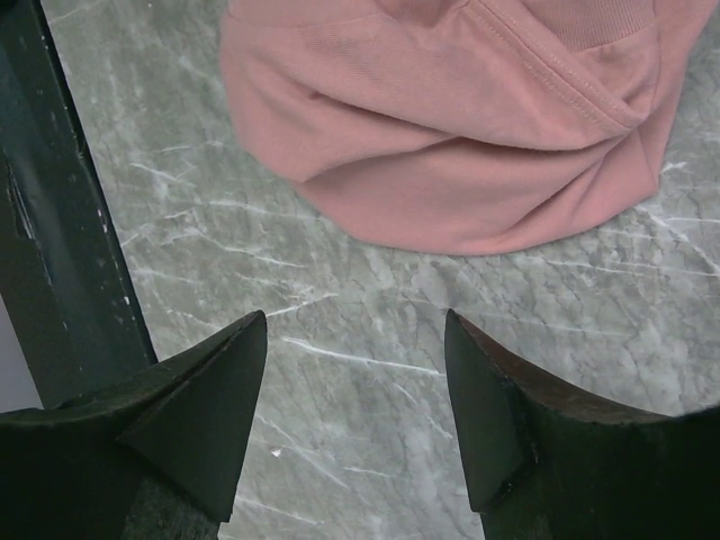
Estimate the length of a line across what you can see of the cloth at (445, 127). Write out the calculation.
Actual span ~ 21.3 cm
Edges: (235, 127), (671, 127)
Span in pixels = 671 - 235 = 436 px
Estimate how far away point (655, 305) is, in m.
0.219
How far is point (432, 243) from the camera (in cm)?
23.5
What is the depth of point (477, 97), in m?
0.173
